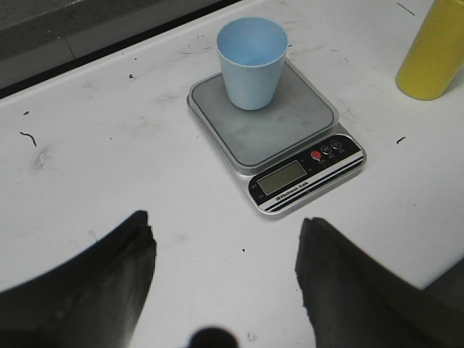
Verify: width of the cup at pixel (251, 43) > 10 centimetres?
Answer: No.
